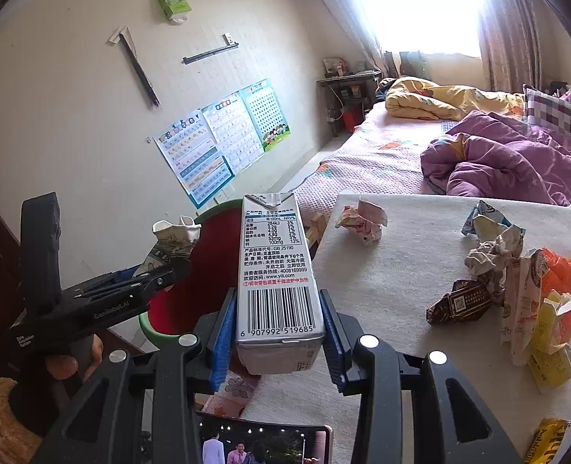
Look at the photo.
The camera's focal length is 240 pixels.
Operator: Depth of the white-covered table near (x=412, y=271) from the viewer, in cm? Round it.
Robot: 25 cm
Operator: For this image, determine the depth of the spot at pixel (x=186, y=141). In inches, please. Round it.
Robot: 54 in
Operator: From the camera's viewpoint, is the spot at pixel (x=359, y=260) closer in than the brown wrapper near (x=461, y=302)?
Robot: no
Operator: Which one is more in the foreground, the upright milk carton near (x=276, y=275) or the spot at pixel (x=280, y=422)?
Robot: the upright milk carton near (x=276, y=275)
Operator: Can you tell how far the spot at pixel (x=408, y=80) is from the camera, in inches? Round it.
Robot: 56 in
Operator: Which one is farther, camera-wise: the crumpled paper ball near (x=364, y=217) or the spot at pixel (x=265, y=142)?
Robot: the spot at pixel (x=265, y=142)
